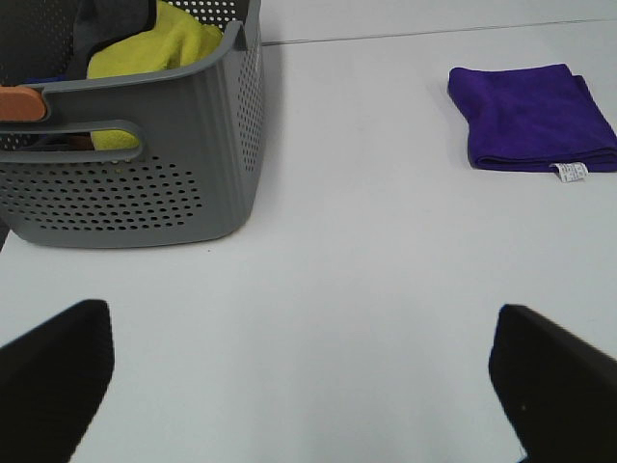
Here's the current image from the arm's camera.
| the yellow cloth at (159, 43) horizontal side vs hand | left |
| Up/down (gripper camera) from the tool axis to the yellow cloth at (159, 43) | up |
